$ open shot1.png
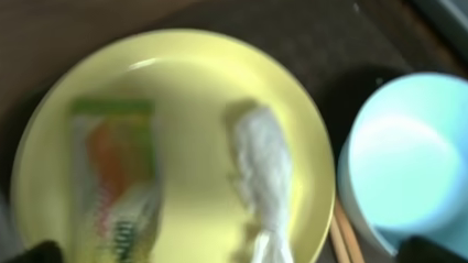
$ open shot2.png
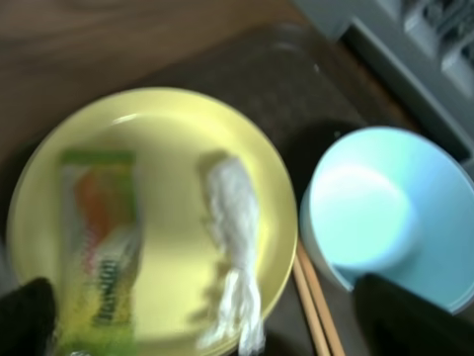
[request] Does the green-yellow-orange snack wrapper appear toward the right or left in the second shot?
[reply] Left.
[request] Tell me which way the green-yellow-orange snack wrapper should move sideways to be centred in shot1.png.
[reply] Right.
